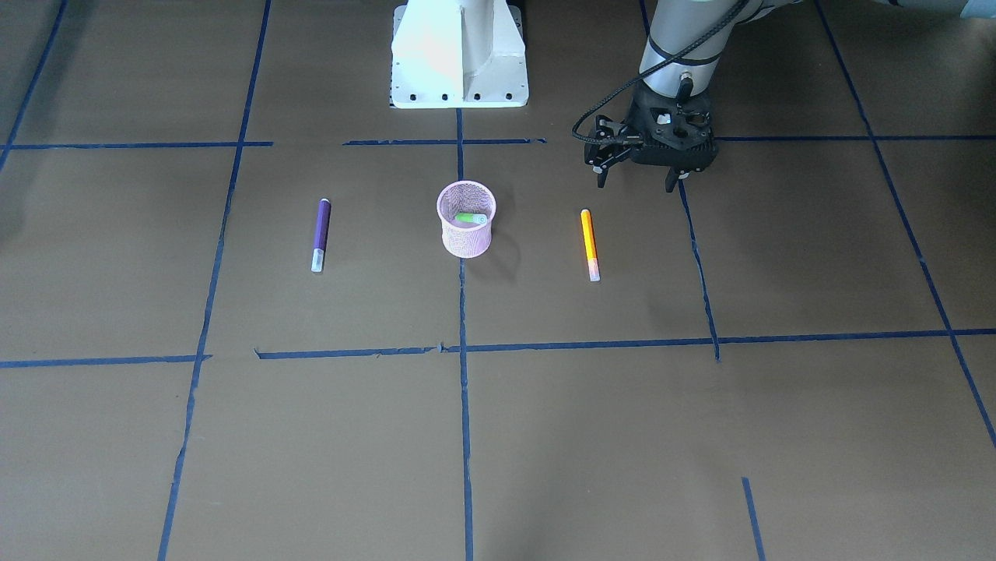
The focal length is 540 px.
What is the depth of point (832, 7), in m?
1.193
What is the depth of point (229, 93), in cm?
102.1
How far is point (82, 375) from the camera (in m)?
0.792
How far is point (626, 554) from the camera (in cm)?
72.8
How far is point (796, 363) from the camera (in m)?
0.849
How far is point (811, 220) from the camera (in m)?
0.965
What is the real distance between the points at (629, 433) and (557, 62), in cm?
73.4
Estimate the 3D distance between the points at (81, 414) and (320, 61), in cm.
73.3
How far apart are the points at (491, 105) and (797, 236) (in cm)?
60.4
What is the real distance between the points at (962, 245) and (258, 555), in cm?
124.6
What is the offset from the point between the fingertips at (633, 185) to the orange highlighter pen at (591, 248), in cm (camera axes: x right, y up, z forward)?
-2.5, -7.3, 18.6
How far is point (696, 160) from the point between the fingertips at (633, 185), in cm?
18.2
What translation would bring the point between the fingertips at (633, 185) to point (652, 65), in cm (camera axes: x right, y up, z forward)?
-2.6, 8.9, -18.1
